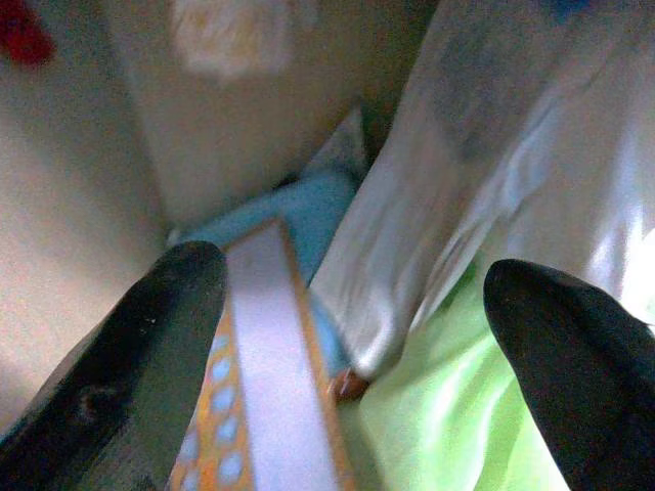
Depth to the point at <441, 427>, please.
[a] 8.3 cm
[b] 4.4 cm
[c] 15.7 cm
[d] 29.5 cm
[d] 29.5 cm
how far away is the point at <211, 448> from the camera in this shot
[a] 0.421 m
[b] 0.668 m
[a] 0.421 m
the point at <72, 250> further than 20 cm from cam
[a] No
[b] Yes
[b] Yes
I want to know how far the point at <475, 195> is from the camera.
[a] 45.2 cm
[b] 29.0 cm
[b] 29.0 cm
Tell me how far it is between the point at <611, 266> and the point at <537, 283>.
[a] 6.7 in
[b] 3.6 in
[a] 6.7 in
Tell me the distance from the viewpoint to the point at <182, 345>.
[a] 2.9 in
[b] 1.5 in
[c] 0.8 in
[a] 2.9 in
